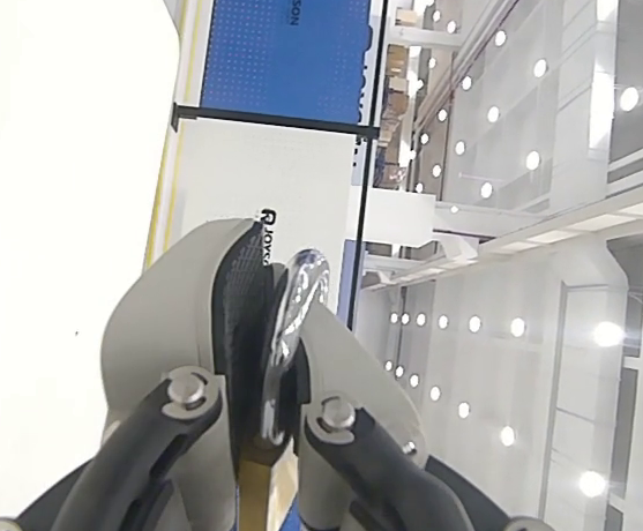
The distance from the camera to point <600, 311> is 607cm.
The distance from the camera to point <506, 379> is 710cm.
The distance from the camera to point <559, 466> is 634cm.
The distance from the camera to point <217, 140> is 315cm.
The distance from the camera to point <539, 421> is 655cm.
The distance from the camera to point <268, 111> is 315cm.
